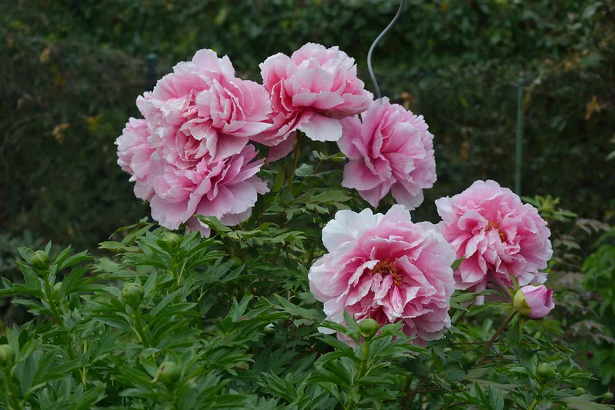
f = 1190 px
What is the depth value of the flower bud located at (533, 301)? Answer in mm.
1367 millimeters.
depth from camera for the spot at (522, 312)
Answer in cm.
138 centimeters.
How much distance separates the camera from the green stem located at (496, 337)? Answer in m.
1.47 meters.
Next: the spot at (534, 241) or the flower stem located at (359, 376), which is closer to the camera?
The flower stem located at (359, 376).
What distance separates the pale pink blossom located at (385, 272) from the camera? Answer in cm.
133 centimeters.
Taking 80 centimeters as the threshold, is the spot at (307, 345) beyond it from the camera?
Yes.
